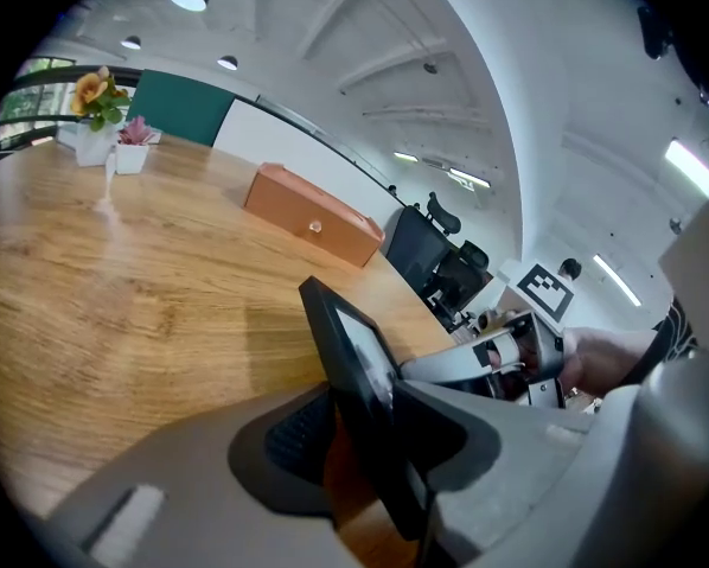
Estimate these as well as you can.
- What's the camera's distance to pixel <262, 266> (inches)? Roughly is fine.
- Seen from the camera, pixel <262, 266> lies at a depth of 7 inches.
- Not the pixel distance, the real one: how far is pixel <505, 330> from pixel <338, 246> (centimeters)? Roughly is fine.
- The vector from pixel <505, 330> to pixel <338, 246> has a length of 28 centimeters.
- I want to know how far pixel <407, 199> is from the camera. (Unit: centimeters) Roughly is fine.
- The distance between the lens and pixel <407, 199> is 525 centimeters.
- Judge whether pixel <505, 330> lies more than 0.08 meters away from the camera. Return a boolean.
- true
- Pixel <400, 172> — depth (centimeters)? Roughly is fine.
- From where the picture was taken, pixel <400, 172> is about 504 centimeters away.
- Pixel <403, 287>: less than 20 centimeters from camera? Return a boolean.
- false
